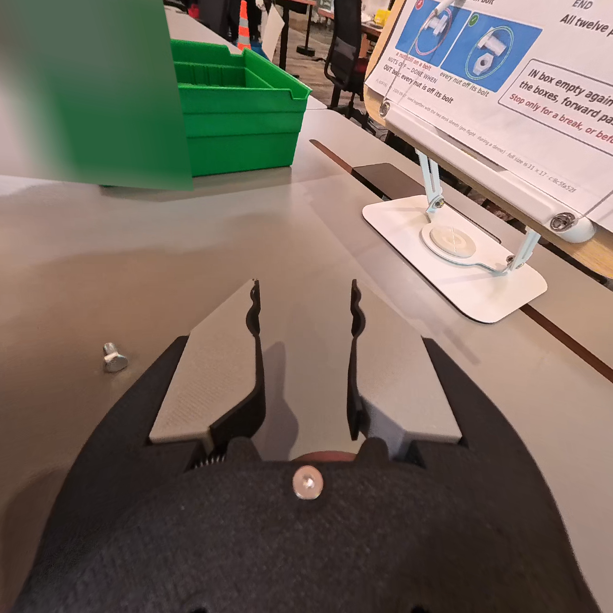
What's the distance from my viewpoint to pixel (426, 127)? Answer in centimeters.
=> 23.4 cm
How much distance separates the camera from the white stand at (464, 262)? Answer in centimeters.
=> 32.6 cm
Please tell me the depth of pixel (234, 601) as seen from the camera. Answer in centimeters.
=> 3.7 cm
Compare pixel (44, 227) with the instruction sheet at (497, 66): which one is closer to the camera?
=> The instruction sheet at (497, 66)
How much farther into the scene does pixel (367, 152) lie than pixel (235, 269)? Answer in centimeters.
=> 25.3 cm
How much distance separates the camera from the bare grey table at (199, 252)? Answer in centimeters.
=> 27.1 cm
